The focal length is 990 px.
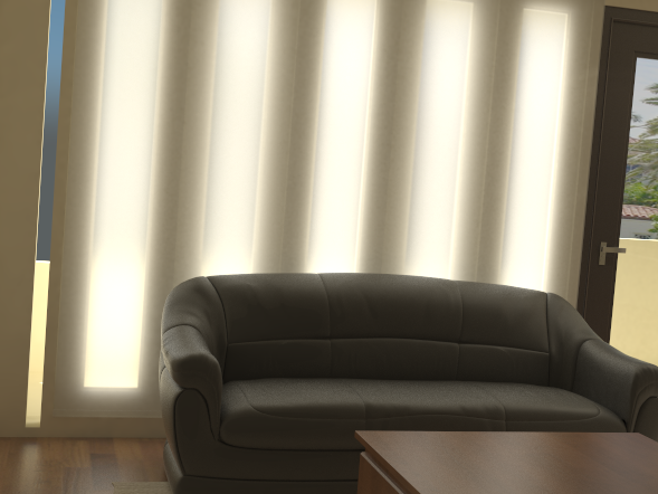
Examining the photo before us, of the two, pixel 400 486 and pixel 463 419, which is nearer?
pixel 400 486

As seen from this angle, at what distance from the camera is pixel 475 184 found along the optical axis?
5400mm

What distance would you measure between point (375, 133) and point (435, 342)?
45.0 inches

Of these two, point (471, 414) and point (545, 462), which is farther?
point (471, 414)

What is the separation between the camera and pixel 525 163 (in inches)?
215

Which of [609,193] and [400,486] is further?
[609,193]

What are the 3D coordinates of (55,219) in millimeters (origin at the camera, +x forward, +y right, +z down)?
(4858, -1346, -135)

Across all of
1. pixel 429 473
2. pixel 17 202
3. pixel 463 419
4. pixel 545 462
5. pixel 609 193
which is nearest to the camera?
pixel 429 473

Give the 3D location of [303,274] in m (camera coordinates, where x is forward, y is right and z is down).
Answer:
(4.95, -0.13, 0.14)

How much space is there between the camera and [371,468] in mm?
3537

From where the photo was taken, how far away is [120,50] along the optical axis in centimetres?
485

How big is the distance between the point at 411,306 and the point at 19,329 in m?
1.94

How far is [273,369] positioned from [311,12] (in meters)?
1.83

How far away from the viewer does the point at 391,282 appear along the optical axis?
16.4 feet

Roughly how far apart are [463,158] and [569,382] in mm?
1308

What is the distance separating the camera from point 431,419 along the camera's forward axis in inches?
170

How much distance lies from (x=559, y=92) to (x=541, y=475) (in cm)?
277

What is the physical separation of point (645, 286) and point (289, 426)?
2.66 m

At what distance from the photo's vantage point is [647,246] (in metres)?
5.80

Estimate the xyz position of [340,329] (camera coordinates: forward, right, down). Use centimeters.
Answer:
(483, 5, 40)

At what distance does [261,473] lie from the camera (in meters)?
4.16

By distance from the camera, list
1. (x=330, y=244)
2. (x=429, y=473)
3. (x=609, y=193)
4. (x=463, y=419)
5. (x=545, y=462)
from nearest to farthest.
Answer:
1. (x=429, y=473)
2. (x=545, y=462)
3. (x=463, y=419)
4. (x=330, y=244)
5. (x=609, y=193)

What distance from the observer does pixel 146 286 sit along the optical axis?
16.4ft
